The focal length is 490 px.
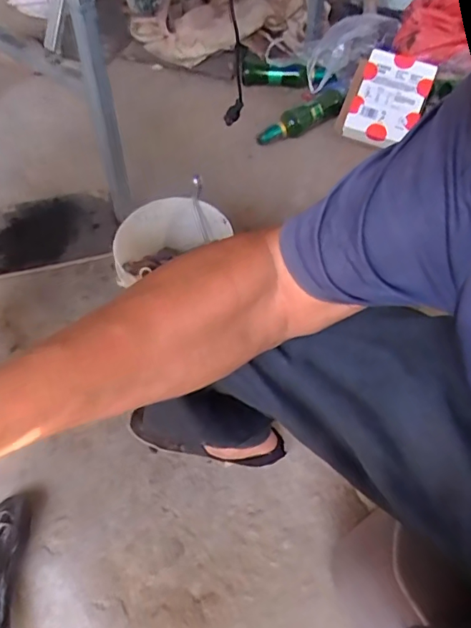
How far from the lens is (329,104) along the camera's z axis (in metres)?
1.254

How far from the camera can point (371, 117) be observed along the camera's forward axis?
1.170 m

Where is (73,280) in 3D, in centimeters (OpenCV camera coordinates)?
(-34.7, -7.1, 105.8)

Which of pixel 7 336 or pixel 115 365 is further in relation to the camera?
pixel 7 336

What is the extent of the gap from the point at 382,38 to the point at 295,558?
1.199 m

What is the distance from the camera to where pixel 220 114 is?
1.322 m

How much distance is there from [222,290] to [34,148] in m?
1.157

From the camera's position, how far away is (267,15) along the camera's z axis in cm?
128.0

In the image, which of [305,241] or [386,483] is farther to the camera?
[386,483]

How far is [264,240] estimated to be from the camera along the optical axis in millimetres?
329

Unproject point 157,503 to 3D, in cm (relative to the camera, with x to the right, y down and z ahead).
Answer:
(-12.8, 31.0, 80.9)

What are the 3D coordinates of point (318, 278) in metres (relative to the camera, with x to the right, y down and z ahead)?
(0.052, -0.022, 0.308)

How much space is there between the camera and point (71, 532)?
787mm

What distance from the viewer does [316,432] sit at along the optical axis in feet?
1.377

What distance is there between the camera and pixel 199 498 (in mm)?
813

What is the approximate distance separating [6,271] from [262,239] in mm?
869

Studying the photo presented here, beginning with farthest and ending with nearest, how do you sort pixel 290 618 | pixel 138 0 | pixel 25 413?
pixel 138 0
pixel 290 618
pixel 25 413

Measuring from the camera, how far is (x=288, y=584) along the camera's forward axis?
2.427 ft

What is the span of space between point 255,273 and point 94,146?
1.089m

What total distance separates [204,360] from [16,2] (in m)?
1.641

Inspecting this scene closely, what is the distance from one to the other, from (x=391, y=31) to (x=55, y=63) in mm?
845

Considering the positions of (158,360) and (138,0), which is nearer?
(158,360)

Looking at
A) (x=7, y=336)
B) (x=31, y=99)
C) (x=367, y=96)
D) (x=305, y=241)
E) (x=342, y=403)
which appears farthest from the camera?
(x=31, y=99)
